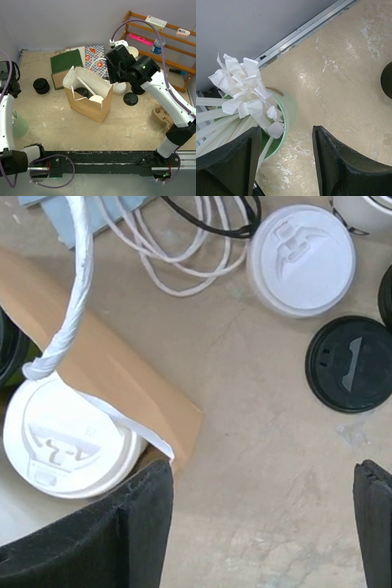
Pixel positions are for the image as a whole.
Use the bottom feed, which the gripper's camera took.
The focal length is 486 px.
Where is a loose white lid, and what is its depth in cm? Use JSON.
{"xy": [299, 246], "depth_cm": 39.3}
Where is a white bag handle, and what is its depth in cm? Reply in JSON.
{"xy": [79, 268], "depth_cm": 10.2}
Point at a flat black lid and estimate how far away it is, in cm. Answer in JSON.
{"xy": [353, 363], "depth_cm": 44.0}
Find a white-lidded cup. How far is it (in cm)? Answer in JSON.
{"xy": [72, 440], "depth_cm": 31.2}
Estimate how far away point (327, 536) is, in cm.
47.2
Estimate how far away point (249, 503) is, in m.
0.46
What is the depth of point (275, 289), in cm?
39.6
